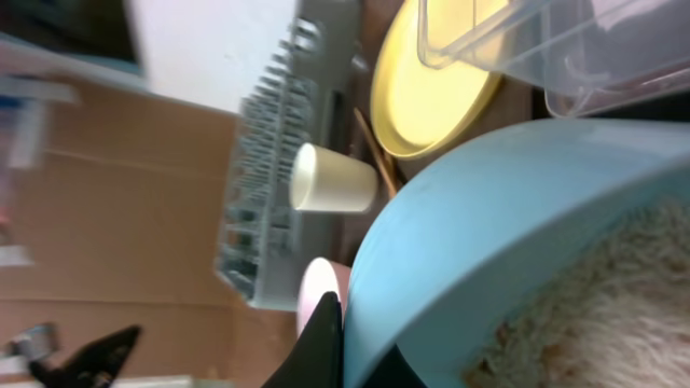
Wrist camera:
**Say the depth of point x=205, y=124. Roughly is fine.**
1.08 meters.

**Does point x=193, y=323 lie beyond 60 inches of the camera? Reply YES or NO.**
NO.

